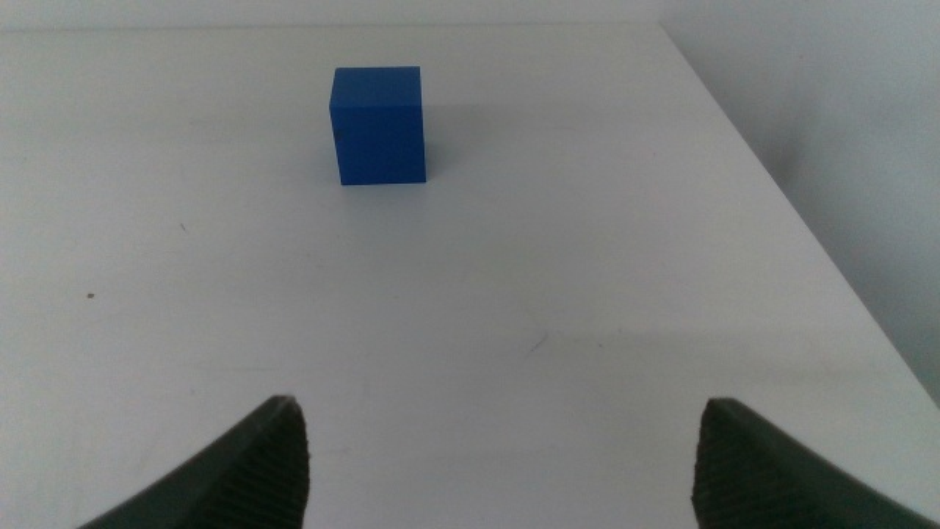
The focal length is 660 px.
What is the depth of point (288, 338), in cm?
29.5
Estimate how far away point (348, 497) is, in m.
0.234
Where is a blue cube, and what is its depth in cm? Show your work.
Location: (376, 93)
Edges: (373, 67), (380, 183)
Span in pixels = sqrt((380 - 373)**2 + (183 - 67)**2) = 116 px
True span ~ 7.1 cm
Distance from the camera = focal length * true span / span in pixels = 660 * 7.1 / 116 = 40.4 cm
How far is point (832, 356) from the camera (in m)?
0.285
